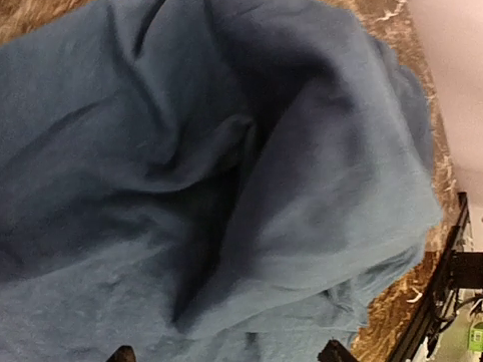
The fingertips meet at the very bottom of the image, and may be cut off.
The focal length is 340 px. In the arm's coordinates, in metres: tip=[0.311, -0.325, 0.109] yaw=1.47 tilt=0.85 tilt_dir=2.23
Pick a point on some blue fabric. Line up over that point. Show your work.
Blue fabric: pixel (182, 174)
Where the gripper would land: (230, 360)
Error right in the image ~ 0.033 m (measured in the arm's xy plane; from this camera angle, the point appears left of the landing spot)
Error up in the image ~ 0.068 m
Image right, in the arm's axes = (cos(yaw), sin(yaw)) = (cos(1.47), sin(1.47)) = (0.101, 0.995)
Image up, in the arm's axes = (-sin(yaw), cos(yaw)) = (-0.995, 0.101)
Move = error right * image right + error up * image up = 0.033 * (0.101, 0.995) + 0.068 * (-0.995, 0.101) = (-0.064, 0.040) m
New position = tip + move = (0.311, -0.325) + (-0.064, 0.040) = (0.247, -0.285) m
Distance to move = sqrt((-0.064)**2 + 0.040**2) = 0.075 m
Already lined up (within 0.02 m)? 0.075 >= 0.02, so no
